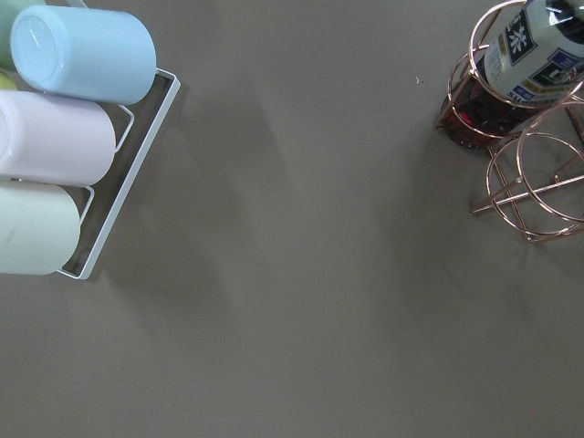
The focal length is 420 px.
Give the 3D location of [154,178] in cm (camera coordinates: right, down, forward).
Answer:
(-14.2, -4.4, 43.7)

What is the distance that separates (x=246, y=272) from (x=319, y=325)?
0.281 ft

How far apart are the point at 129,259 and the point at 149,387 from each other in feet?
0.406

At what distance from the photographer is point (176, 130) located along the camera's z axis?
445 mm

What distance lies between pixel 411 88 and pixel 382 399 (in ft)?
0.989

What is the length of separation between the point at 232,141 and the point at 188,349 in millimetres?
210

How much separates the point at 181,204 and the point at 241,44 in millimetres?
185

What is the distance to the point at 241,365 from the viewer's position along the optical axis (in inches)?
15.57

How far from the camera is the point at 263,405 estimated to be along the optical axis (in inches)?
15.25

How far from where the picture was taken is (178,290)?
16.28 inches

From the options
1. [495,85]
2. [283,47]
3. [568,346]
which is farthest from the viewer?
[283,47]

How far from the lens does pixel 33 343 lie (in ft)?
1.365

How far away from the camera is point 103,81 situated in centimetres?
32.8

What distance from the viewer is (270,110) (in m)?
0.439

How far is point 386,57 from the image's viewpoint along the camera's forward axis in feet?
1.440

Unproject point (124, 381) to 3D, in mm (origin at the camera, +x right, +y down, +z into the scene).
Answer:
(-159, 152, 402)

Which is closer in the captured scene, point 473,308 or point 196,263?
point 473,308

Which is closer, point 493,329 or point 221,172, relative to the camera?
point 493,329

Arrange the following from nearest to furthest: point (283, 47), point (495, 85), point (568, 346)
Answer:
point (495, 85) → point (568, 346) → point (283, 47)

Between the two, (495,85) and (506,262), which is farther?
(506,262)

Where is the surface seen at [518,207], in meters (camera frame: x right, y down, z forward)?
(0.215, -0.013, 0.403)

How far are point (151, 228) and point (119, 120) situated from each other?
0.123m

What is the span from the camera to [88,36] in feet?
0.996
